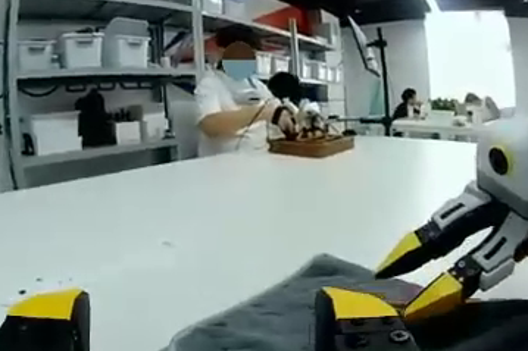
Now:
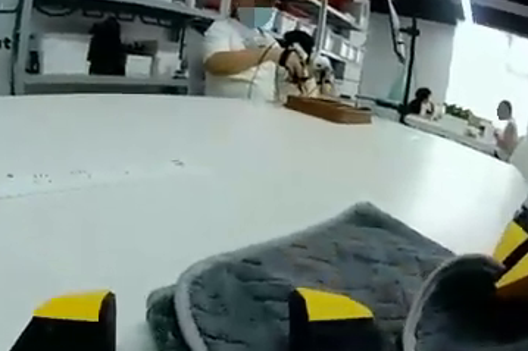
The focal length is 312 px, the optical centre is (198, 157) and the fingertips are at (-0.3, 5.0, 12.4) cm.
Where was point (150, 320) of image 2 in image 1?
out of view
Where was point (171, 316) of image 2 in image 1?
out of view
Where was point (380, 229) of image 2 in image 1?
[334, 276]
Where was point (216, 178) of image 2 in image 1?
[202, 251]
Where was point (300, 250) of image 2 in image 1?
[259, 308]
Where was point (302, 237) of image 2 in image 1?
[262, 297]
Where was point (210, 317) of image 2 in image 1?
out of view
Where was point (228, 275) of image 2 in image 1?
[203, 336]
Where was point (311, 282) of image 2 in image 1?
[264, 333]
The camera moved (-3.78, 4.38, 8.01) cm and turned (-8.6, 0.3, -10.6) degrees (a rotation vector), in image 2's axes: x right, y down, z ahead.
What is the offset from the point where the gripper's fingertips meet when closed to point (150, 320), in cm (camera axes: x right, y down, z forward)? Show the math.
Match in image 1: out of view, so can't triangulate
Depth ≈ 13.4 cm
Right of the camera ≈ -2.3 cm
Down from the camera ≈ 7.9 cm
Offset = (right, down, depth) - fingertips = (-2.3, 7.9, 13.4) - (-0.3, 5.0, 12.4) = (-2.0, 2.9, 1.0) cm
Would the fingertips close on that exact spot? no
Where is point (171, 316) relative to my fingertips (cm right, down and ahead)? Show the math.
Match in image 1: out of view, so can't triangulate
Depth ≈ 13.2 cm
Right of the camera ≈ -1.2 cm
Down from the camera ≈ 7.5 cm
Offset = (right, down, depth) - fingertips = (-1.2, 7.5, 13.2) - (-0.3, 5.0, 12.4) = (-0.9, 2.5, 0.8) cm
Would the fingertips close on that exact spot? no
